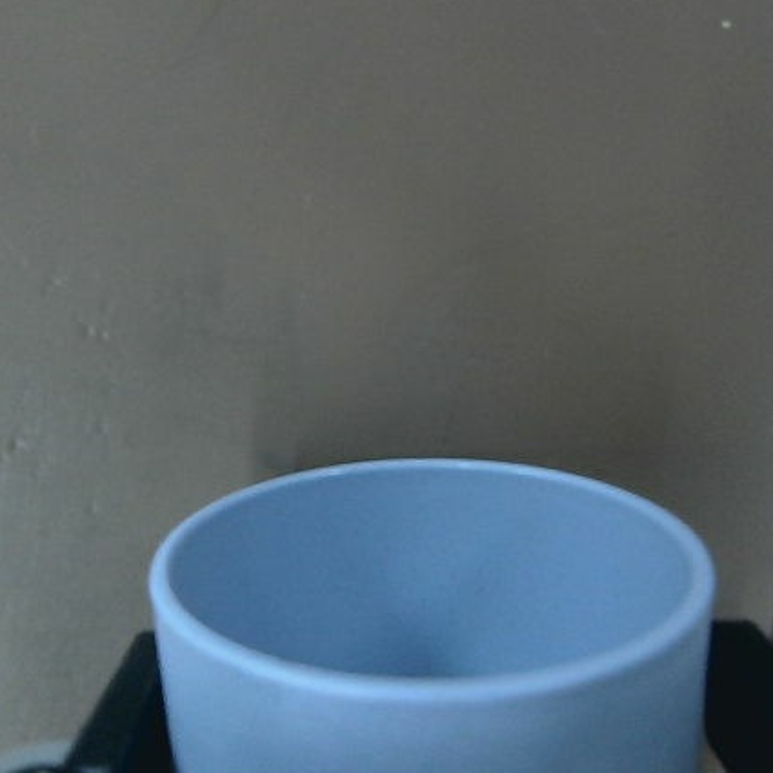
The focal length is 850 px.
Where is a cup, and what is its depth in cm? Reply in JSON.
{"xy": [428, 613], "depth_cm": 15.5}
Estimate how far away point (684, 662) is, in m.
0.112
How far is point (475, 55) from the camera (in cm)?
16.2
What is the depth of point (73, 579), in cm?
16.2
